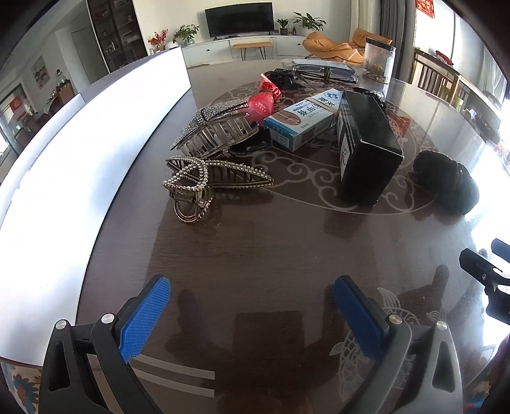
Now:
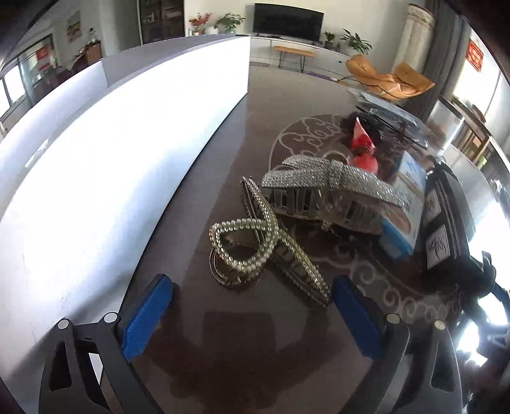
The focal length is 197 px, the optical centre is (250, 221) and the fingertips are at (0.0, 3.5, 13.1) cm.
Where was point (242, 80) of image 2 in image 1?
[182, 80]
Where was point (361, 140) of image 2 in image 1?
[263, 86]
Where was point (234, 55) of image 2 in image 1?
[169, 66]
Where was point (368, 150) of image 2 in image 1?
[269, 91]
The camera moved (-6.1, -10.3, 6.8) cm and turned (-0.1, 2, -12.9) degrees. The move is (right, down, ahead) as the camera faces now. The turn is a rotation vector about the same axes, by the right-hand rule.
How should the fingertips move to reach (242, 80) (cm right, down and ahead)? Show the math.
Match in image 1: (182, 80)
Lens distortion: too large to triangulate
Depth ≈ 22.0 cm
Right of the camera ≈ -1.0 cm
Down from the camera ≈ -19.4 cm
From the fingertips = (right, down, depth) − fingertips = (-1.0, -19.4, 22.0) − (0.0, 3.5, 13.1) = (-1.0, -22.9, 8.9) cm
Between the fingers? no
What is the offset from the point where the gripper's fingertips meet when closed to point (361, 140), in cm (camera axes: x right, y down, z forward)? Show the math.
Match in image 1: (263, 86)
Lens distortion: too large to triangulate
Depth ≈ 16.7 cm
Right of the camera ≈ 11.5 cm
Down from the camera ≈ -8.3 cm
From the fingertips = (right, down, depth) − fingertips = (11.5, -8.3, 16.7) − (0.0, 3.5, 13.1) = (11.5, -11.8, 3.6) cm
Between the fingers? no
